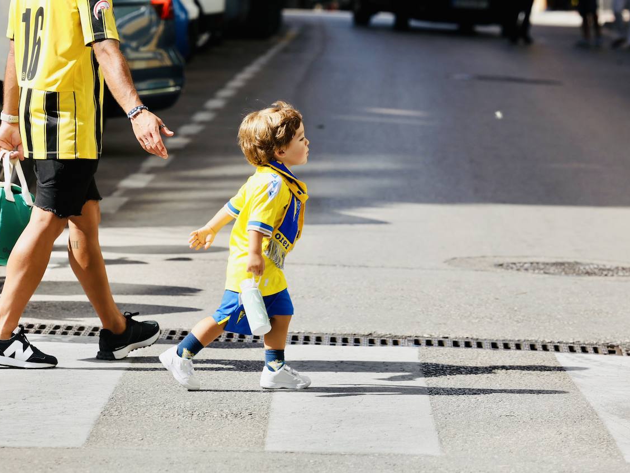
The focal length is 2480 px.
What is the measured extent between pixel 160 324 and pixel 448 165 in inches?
424

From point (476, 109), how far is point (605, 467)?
71.0ft

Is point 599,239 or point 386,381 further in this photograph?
point 599,239

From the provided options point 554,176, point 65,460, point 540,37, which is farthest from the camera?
point 540,37

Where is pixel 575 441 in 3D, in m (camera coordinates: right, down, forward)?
(0.89, 0.70, 8.52)

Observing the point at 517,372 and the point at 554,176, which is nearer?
the point at 517,372

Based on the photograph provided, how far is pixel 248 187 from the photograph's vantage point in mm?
9428

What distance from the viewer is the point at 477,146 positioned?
79.2ft

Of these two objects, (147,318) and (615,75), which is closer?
(147,318)

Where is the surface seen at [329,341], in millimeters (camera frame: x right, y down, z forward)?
(65, 471, 11134)

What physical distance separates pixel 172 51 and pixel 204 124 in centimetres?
437

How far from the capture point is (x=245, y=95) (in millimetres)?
30900

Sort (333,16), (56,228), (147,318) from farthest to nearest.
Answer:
(333,16) > (147,318) > (56,228)

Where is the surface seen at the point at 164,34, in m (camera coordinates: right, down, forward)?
(-1.33, -1.78, 21.94)

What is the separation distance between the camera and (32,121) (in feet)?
32.0

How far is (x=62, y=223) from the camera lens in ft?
32.5

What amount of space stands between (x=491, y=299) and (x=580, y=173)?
8.69m

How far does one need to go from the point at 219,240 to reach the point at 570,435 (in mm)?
7284

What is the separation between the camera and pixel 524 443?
8.44 metres

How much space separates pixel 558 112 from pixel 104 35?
66.9 ft

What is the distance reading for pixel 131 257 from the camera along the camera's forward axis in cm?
1455

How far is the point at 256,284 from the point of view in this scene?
9.37 m

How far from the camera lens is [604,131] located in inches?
1048
